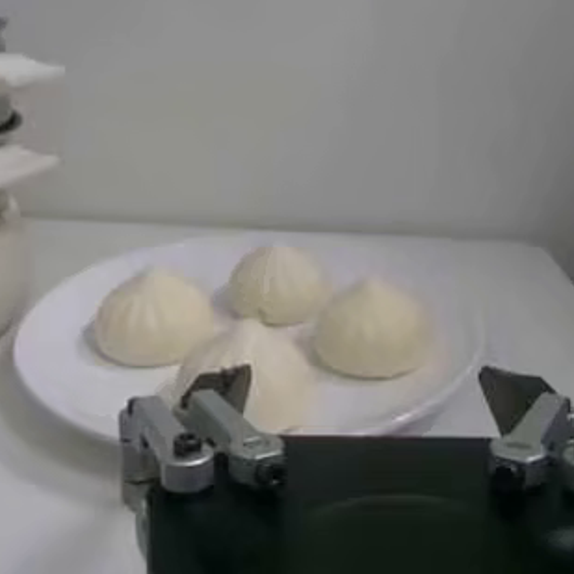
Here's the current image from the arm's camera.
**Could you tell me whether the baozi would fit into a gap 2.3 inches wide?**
No.

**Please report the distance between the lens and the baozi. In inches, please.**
15.1 inches.

